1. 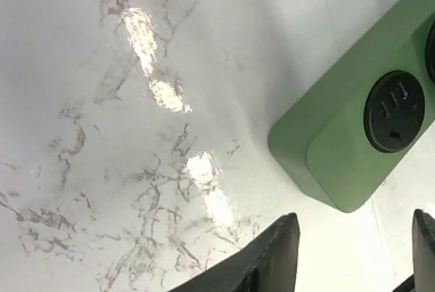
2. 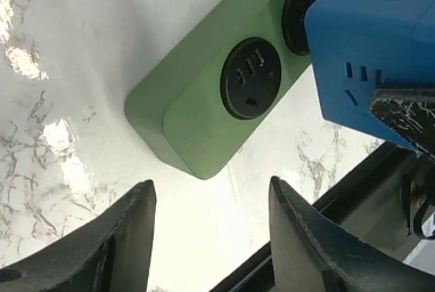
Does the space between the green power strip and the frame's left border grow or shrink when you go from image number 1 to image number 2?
Shrink
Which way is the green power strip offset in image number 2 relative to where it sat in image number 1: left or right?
Left
